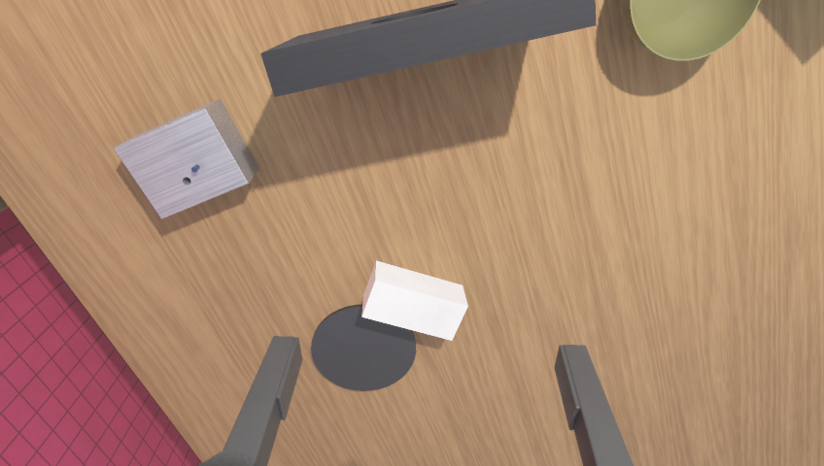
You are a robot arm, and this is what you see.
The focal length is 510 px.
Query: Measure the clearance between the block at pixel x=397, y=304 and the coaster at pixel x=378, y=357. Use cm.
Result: About 0.7 cm.
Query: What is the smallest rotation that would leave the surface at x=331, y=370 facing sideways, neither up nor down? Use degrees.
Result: About 90°.
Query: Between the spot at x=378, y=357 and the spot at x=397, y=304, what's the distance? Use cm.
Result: About 8.8 cm.
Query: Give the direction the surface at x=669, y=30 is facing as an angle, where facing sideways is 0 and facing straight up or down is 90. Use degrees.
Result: About 48°.
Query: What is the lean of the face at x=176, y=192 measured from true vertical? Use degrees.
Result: About 90°.
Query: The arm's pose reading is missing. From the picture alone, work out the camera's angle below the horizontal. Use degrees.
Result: About 65°.
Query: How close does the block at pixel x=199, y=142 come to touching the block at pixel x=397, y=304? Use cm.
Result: About 12.6 cm.
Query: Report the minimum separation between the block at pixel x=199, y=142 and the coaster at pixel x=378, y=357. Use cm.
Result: About 14.8 cm.
